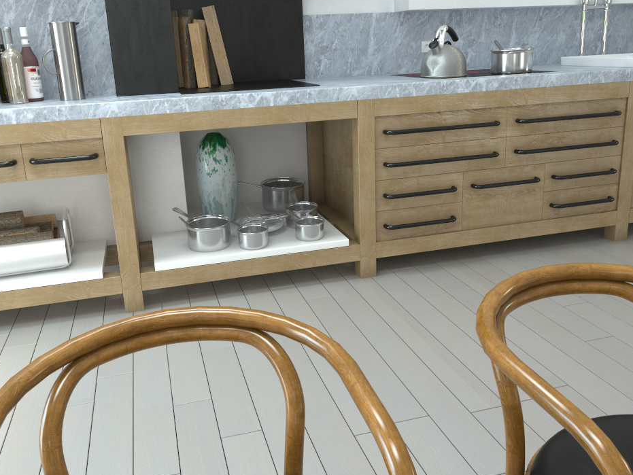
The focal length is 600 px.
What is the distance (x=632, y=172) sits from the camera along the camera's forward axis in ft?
11.1

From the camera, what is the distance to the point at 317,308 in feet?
9.08

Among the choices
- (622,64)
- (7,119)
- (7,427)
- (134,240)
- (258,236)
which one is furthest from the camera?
(622,64)

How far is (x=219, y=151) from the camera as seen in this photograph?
3223 mm

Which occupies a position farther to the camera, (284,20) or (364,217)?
(284,20)

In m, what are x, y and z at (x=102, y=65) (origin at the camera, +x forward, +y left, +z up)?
(2.89, 1.05, 0.84)

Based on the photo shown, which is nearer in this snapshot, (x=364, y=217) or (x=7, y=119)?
(x=7, y=119)

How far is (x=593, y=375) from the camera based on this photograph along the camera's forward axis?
7.06 feet

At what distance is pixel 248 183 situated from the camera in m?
3.59

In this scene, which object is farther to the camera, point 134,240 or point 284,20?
point 284,20

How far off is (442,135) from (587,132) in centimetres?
86

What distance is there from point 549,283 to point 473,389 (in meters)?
1.03

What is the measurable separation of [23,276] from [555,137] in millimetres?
2715

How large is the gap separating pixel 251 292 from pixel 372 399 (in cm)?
219

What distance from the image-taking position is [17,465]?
5.89ft

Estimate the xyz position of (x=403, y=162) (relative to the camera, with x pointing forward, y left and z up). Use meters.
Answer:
(2.93, -0.42, 0.36)

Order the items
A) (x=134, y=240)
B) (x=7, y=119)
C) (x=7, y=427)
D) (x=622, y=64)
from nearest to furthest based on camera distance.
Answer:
1. (x=7, y=427)
2. (x=7, y=119)
3. (x=134, y=240)
4. (x=622, y=64)

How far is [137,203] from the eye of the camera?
3.15 metres

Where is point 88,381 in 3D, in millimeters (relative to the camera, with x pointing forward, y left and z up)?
(2228, 838, -530)

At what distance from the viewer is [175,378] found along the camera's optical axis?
2.23 meters

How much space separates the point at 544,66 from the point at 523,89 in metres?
0.85

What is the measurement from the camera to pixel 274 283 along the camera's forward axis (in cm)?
307

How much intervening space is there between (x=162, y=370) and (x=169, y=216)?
44.7 inches
